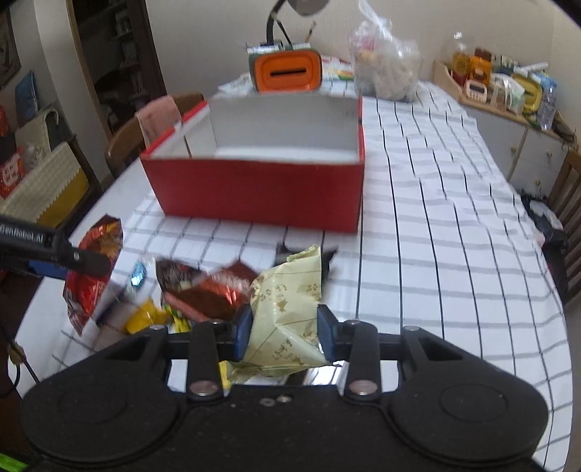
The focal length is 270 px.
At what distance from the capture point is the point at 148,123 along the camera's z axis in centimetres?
71.9

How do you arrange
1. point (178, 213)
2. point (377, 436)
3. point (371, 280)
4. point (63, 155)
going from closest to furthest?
1. point (377, 436)
2. point (371, 280)
3. point (178, 213)
4. point (63, 155)

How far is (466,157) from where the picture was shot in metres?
0.434

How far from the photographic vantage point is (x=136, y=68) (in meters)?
2.299

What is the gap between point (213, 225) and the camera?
1.187ft

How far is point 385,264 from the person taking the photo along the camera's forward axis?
0.972 feet

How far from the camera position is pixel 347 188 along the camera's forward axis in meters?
0.273

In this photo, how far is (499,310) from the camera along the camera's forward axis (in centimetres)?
23.4

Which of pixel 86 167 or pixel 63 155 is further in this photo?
pixel 86 167

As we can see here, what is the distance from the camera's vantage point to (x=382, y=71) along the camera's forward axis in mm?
571

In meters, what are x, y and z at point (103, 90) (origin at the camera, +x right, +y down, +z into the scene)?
(-2.431, -2.087, 2.563)

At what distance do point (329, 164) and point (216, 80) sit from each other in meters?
1.125

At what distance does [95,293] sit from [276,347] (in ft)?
0.522

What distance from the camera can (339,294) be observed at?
0.278m

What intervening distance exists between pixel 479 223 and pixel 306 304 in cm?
33.6

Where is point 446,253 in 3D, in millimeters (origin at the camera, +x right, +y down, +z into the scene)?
(202, 9, 296)

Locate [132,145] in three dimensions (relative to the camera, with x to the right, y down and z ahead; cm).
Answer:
(-46.1, -30.6, 68.4)

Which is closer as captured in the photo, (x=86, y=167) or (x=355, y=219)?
(x=355, y=219)

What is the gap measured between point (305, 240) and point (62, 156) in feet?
6.339

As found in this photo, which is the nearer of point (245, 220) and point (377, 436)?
point (377, 436)

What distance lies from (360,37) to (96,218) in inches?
29.58

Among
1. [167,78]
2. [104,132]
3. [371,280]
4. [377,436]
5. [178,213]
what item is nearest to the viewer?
[377,436]

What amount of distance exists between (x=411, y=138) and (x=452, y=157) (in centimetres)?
9.9
